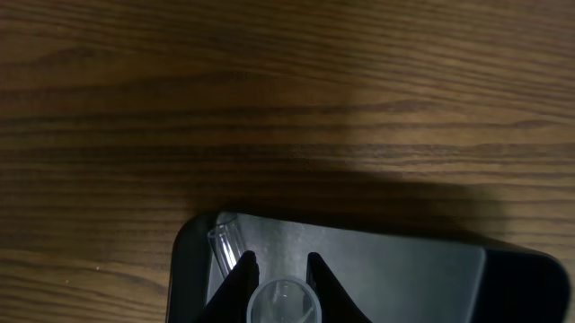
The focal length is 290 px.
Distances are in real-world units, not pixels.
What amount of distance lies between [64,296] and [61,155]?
8.5 cm

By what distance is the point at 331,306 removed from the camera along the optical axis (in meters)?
0.063

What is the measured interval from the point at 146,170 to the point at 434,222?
173mm

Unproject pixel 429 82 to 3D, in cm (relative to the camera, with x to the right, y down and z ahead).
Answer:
(8.7, -4.7, 17.0)

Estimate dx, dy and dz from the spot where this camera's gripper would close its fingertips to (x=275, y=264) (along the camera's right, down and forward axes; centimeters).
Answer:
(-0.4, 2.3, 7.1)

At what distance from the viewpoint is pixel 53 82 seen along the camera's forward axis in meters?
0.161

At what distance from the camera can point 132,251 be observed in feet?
0.565

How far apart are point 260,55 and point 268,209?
8.8cm

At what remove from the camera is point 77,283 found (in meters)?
0.172

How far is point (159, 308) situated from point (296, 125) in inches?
5.44

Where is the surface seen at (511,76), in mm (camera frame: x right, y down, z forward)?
(137, -51, 172)

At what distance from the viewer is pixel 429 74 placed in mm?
170

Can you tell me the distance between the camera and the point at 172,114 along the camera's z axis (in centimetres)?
16.4

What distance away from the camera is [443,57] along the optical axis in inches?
6.65

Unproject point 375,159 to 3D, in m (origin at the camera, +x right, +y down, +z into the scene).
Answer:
(0.056, -0.002, 0.171)

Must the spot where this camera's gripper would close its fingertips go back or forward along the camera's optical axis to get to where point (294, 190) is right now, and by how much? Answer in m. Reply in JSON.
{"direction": "forward", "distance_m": 0.073}

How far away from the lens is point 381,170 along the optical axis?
172 mm

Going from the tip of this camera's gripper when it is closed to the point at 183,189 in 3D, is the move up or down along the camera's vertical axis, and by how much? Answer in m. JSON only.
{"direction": "up", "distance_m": 0.020}

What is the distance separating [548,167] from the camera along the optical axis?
0.582 feet

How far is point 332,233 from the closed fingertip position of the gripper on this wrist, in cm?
8.1

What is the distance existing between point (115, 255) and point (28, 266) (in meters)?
0.050

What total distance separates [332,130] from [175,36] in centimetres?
10.3
